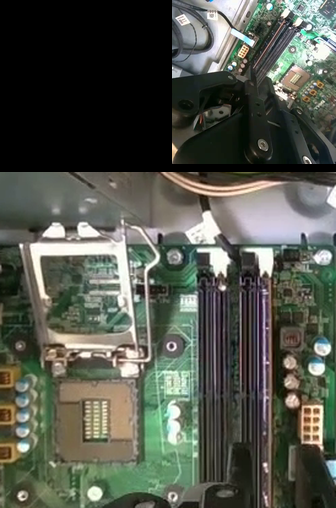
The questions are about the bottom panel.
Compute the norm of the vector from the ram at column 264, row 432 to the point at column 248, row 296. 65 mm
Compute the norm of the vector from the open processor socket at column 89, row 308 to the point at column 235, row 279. 74 mm
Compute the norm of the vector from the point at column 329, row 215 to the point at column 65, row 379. 154 mm
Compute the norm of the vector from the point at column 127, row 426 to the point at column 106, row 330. 48 mm
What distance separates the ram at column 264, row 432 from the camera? 228 mm
